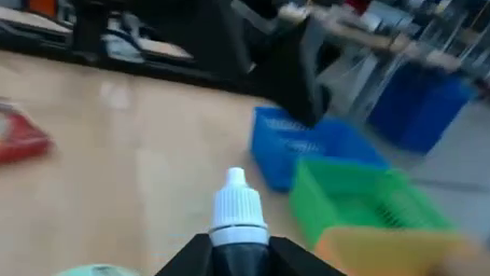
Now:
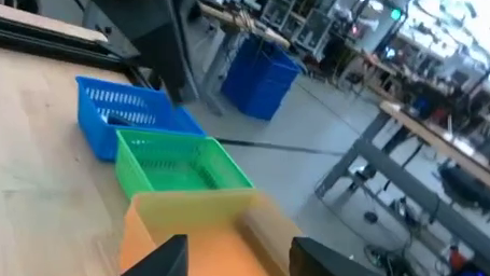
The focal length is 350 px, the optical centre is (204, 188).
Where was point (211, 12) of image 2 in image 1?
[362, 38]
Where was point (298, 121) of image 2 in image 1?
[467, 154]
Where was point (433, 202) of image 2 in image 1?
out of view
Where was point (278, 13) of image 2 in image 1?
[441, 32]
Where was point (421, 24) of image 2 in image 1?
out of view
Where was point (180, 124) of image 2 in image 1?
[356, 155]
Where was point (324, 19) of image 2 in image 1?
out of view
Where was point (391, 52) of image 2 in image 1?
out of view
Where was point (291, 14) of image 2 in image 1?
[460, 31]
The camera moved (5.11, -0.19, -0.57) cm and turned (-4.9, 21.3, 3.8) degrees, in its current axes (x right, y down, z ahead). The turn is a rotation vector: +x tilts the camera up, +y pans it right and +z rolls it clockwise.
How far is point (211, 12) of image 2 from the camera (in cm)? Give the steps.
Match in image 1: (362, 38)
Lens distortion: small
With the camera's turn undone = (362, 38) rotated by (4.9, -21.3, -3.8) degrees = (215, 10)
Shift in x = 215 - 211 = 4 px, too small to triangulate
Depth by eye ~ 238.4 cm
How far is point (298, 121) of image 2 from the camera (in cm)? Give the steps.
Match in image 1: (467, 154)
Lens distortion: small
With the camera's turn undone = (467, 154) rotated by (4.9, -21.3, -3.8) degrees = (301, 121)
Shift in x = 301 - 298 = 3 px, too small to triangulate
Depth by eye ~ 392.8 cm
